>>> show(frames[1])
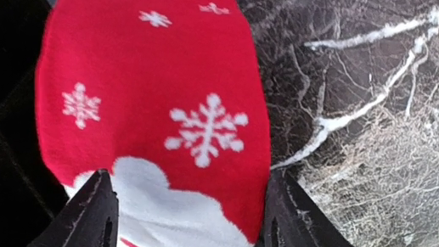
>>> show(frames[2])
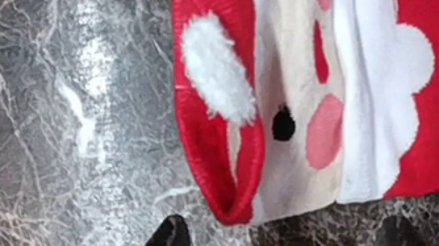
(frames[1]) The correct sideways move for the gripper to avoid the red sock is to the right.
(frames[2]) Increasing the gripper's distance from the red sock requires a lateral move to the left.
